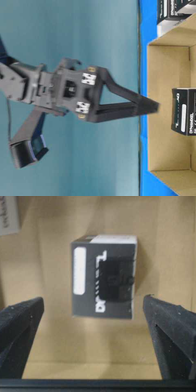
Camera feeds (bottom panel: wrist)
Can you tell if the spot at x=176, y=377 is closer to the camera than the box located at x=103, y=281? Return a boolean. true
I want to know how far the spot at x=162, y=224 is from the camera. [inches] about 9.2 in
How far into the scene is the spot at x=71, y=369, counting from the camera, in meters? about 0.273 m
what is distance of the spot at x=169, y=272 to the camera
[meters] about 0.243 m
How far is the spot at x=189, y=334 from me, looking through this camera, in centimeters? about 9.6 cm
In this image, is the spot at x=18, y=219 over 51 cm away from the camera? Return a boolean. false
